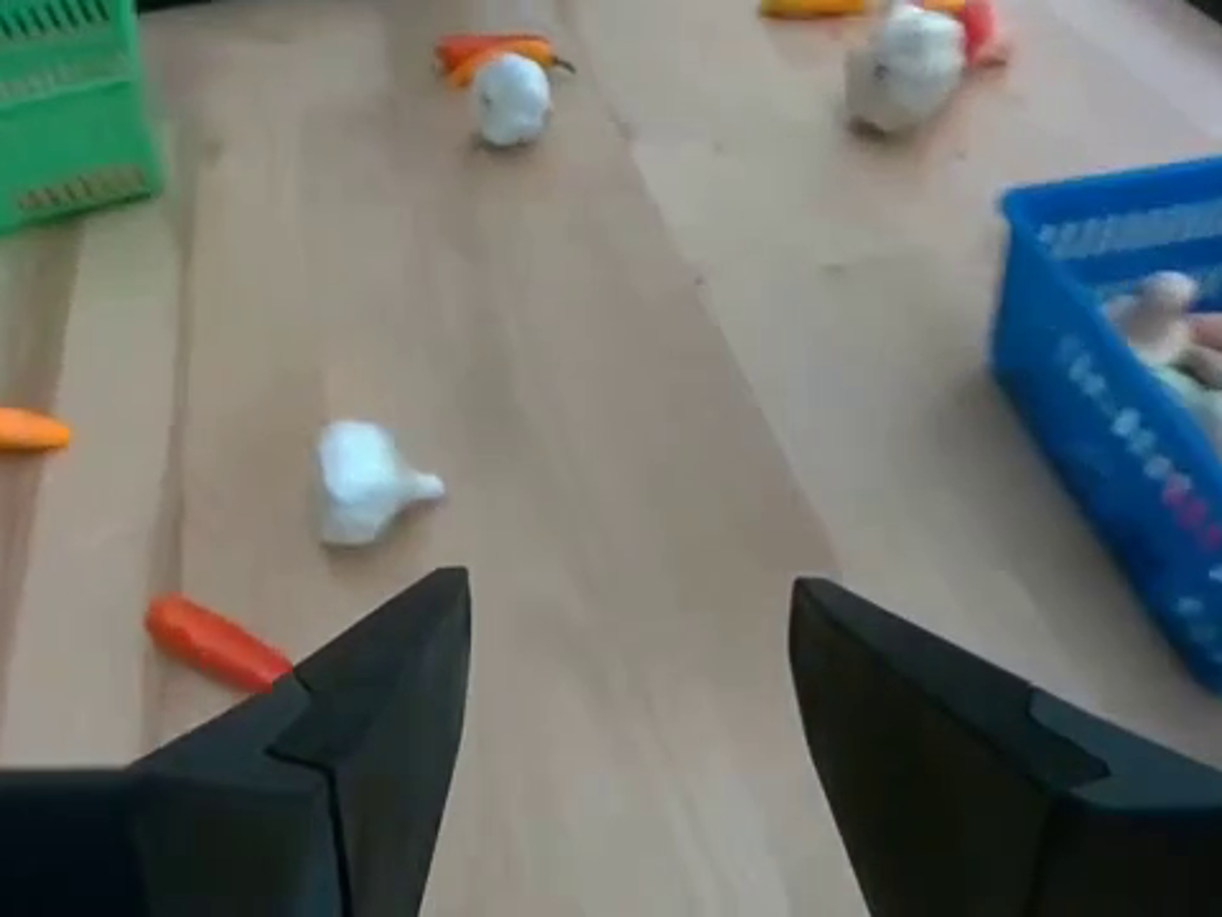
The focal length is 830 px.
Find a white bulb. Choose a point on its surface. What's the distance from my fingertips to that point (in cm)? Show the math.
Where the fingertips would meet: pixel (644, 601), depth ≈ 10.9 cm
White bulb: pixel (510, 80), depth ≈ 34.4 cm
Forward = object depth - fingertip depth = 34.4 - 10.9 = 23.5 cm
Right of the fingertips ≈ -3.3 cm
Down from the fingertips ≈ -17.8 cm
Total distance = √(forward² + right² + down²) = √(23.5² + (-3.3)² + (-17.8)²) = 29.7 cm
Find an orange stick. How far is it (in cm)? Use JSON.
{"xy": [197, 635], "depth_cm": 22.2}
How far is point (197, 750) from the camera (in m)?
0.059
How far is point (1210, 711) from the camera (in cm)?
20.5
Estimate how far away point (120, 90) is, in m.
0.314
